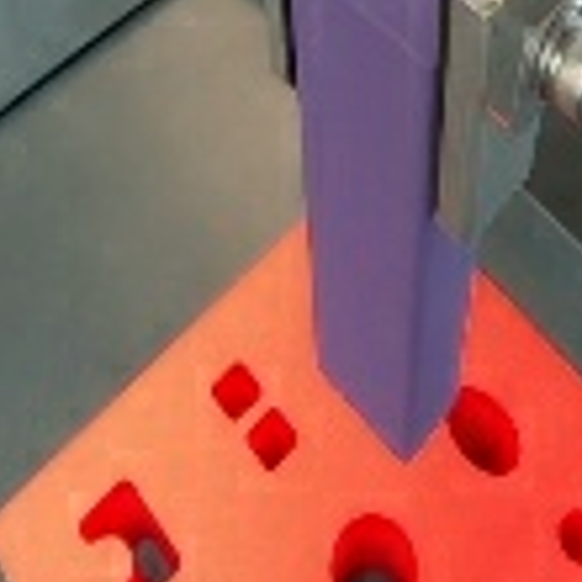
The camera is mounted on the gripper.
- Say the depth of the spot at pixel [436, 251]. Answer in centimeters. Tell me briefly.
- Somewhere near 15.2 centimeters.
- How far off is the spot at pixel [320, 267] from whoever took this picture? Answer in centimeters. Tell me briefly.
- Around 17.8 centimeters.
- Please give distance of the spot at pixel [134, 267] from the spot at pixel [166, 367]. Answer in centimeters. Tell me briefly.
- Roughly 9.8 centimeters in a straight line.
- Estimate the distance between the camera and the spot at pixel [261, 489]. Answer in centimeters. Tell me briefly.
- Roughly 35.4 centimeters from the viewpoint.
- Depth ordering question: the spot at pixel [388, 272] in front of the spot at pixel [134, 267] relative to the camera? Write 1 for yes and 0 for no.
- 1
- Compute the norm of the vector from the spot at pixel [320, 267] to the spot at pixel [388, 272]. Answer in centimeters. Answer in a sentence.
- I get 2.5 centimeters.
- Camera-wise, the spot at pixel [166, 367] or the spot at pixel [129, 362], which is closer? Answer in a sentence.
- It looks like the spot at pixel [166, 367] is nearer.
